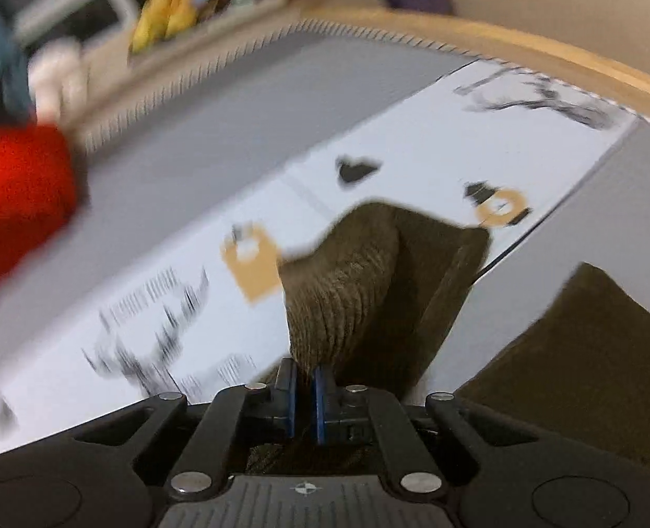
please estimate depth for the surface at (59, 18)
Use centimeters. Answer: 130.6 cm
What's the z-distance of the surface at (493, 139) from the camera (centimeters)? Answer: 43.5 cm
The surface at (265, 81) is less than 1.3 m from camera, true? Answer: yes
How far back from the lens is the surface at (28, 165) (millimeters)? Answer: 611 mm
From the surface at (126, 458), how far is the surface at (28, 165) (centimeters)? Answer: 82.8 cm
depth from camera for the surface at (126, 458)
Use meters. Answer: 0.058 m
